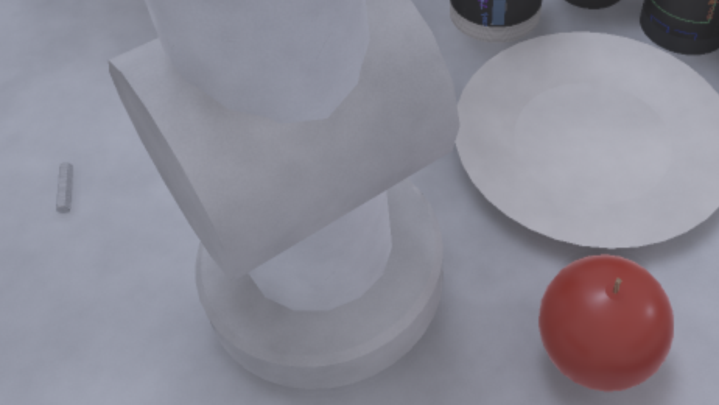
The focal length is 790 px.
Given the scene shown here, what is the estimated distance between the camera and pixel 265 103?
28.5 centimetres

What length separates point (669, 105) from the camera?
502 millimetres

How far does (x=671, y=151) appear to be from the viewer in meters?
0.48

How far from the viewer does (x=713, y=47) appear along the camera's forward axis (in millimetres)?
534

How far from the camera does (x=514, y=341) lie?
427 mm

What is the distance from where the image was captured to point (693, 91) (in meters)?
0.50

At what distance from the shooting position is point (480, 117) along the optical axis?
505mm

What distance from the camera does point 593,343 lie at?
14.38 inches

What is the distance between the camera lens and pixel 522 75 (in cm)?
52.5
